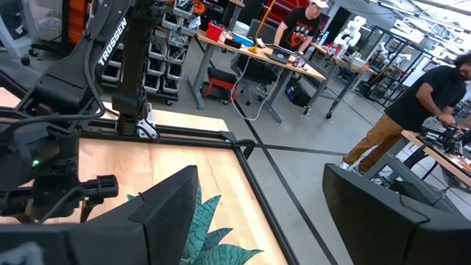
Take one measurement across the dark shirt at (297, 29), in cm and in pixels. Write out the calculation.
True size ≈ 30.4 cm
Edges: (283, 20), (306, 35)
Apparent size = √((306 - 283)² + (35 - 20)²) = 27 px
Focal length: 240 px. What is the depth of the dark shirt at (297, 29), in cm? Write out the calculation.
Depth = focal length · true size / apparent size = 240 · 30.4 / 27 = 270.2 cm
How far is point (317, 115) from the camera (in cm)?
418.4
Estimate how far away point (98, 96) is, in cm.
36.5
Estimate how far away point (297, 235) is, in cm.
187.3
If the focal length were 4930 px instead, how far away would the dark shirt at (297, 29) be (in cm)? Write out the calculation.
Depth = focal length · true size / apparent size = 4930 · 30.4 / 27 = 5550.8 cm
